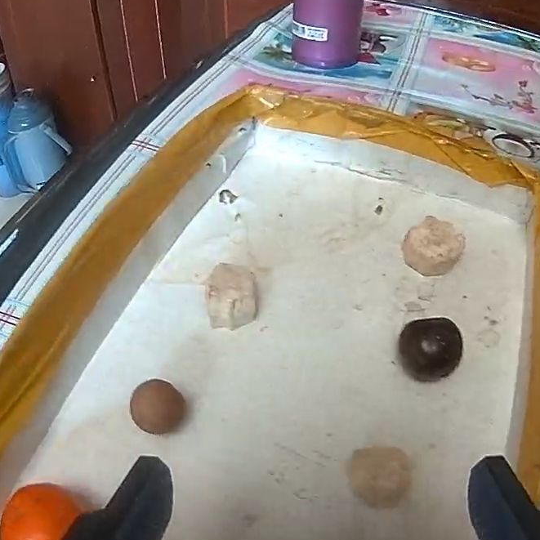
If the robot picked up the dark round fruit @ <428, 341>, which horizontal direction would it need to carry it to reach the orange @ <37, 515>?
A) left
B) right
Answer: A)
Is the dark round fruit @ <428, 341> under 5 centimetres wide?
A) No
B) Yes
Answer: B)
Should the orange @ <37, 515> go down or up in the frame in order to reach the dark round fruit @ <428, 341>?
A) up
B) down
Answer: A)
